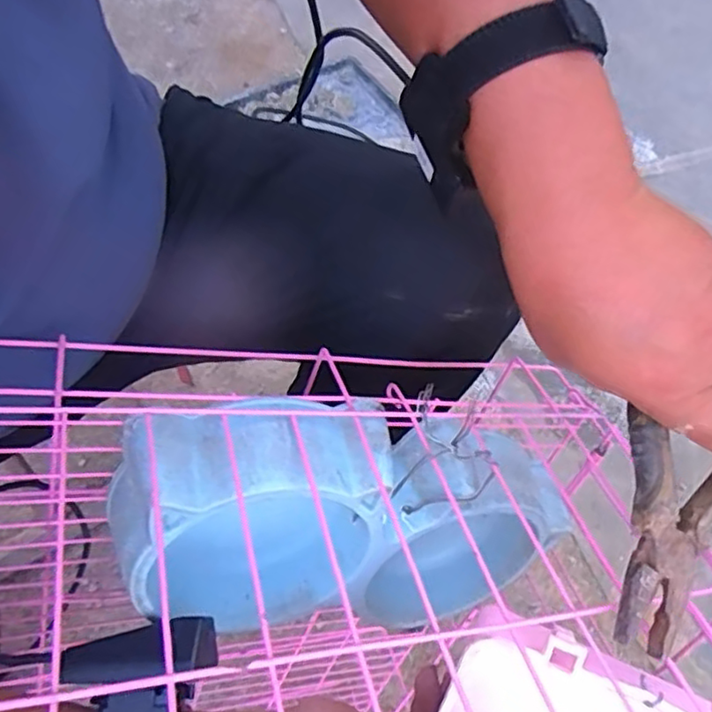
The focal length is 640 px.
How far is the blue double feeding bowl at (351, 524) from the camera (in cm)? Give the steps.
Edges: (108, 521), (568, 512)
Real size ≈ 24.4 cm
Apparent size = √((568 − 108)² + (521 − 512)²) = 460 px
Depth = focal length × real size ÷ apparent size = 640 × 24.4 ÷ 460 = 33.9 cm
